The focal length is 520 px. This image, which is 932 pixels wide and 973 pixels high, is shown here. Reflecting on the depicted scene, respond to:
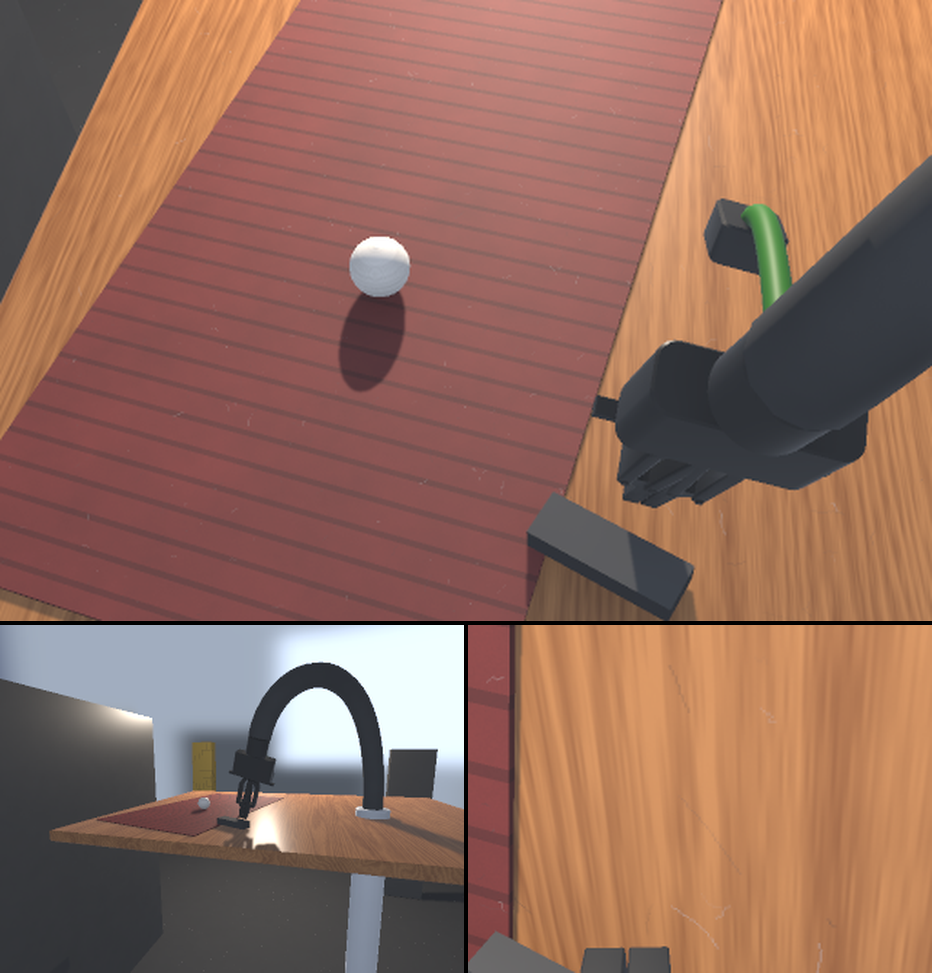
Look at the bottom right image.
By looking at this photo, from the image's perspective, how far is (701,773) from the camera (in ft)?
0.41

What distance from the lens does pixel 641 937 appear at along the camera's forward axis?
14.8 centimetres

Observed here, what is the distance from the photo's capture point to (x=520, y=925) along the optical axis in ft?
0.51

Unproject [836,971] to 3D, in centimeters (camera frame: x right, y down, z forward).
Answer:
(3.5, 4.5, 13.9)

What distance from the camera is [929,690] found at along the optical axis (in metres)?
0.11

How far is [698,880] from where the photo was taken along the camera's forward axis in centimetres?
13.6

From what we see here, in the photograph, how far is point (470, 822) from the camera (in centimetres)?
14.1

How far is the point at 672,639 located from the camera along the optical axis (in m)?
0.11

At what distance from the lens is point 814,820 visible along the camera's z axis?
122 mm

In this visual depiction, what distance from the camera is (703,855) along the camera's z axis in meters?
0.13
